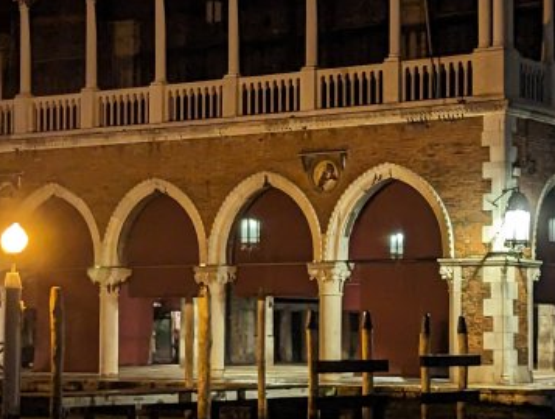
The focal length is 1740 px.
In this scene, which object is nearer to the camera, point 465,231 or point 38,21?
point 465,231

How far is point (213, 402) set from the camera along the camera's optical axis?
23.6m

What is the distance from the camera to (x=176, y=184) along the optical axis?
27799 mm

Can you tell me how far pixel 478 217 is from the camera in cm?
2452

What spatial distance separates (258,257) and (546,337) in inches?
239

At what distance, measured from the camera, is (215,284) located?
27.4m

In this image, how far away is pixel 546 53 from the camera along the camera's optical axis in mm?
25642

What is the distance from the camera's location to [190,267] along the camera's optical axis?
2780cm

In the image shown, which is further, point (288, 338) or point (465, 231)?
point (288, 338)

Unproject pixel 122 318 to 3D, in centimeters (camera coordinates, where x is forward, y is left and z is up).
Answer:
(3021, 270, -189)

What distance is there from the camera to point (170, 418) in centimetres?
2653

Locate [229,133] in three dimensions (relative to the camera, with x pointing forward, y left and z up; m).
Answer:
(27.11, 0.75, 1.19)

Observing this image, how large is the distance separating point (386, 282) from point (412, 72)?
3.22m

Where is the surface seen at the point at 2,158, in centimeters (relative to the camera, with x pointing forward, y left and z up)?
(2991, 472, 88)

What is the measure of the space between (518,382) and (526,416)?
89cm

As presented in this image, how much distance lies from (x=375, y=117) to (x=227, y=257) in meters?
3.63

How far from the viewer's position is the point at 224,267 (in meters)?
27.3

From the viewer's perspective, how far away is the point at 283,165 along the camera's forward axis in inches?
1044

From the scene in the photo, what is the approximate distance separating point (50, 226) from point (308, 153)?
5.71 m

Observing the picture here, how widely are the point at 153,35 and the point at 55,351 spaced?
9694 mm

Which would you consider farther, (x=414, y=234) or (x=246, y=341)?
(x=246, y=341)
